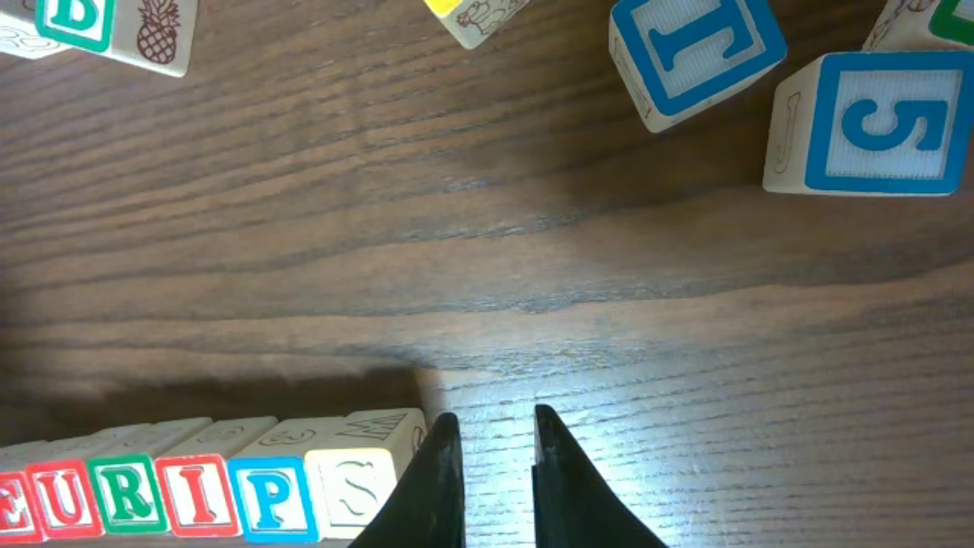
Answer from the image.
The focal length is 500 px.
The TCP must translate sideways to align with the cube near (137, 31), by 4.4 inches to the left.
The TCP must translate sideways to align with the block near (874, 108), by 3.4 inches to the right.
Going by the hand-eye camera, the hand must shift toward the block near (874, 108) up.
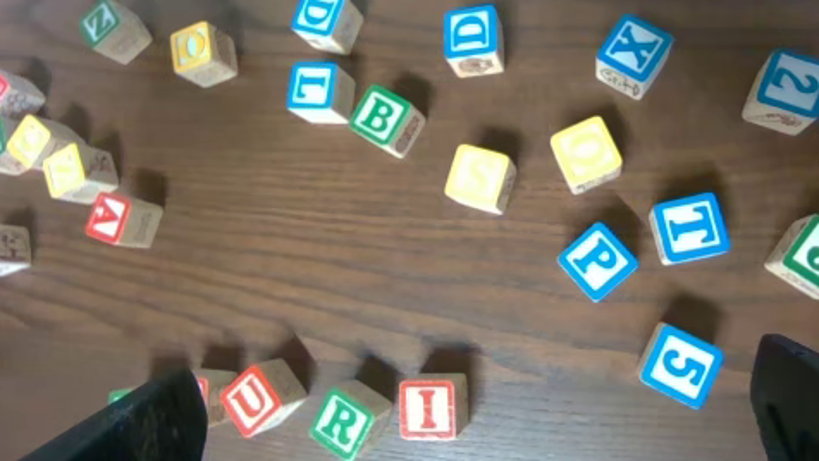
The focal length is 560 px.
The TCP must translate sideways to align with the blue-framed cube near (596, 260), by 2.7 inches to the right.
